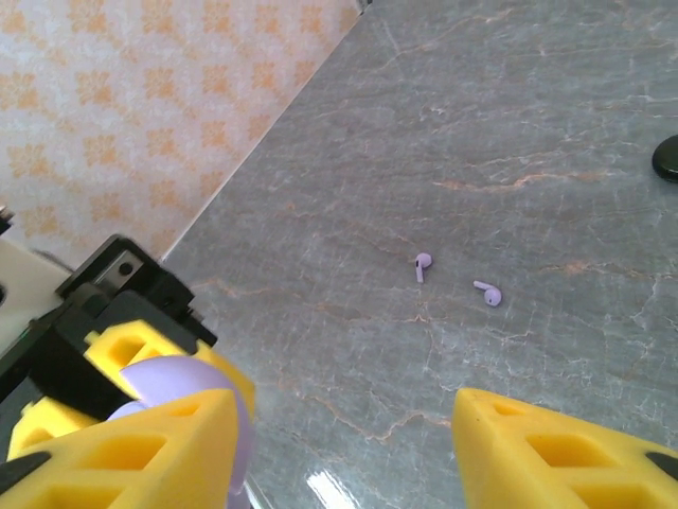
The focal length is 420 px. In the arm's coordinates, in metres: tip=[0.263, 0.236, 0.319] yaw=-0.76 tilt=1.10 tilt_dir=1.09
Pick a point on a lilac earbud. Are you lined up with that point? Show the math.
Lilac earbud: pixel (493, 296)
Going straight down, the gripper lands at: (533, 481)
Offset right in the picture ~ 0.002 m
Offset up in the picture ~ 0.153 m
Picture right, in the arm's axes = (cos(yaw), sin(yaw)) = (cos(-0.76), sin(-0.76)) = (0.725, -0.689)
Picture up, in the arm's axes = (-sin(yaw), cos(yaw)) = (0.689, 0.725)
Move = offset right * picture right + offset up * picture up = 0.002 * (0.725, -0.689) + 0.153 * (0.689, 0.725) = (0.107, 0.110) m
Goal = tip + move = (0.263, 0.236) + (0.107, 0.110) = (0.370, 0.346) m
Length of the move = sqrt(0.107**2 + 0.110**2) = 0.153 m
Lined up (within 0.02 m)? 0.153 >= 0.02, so no
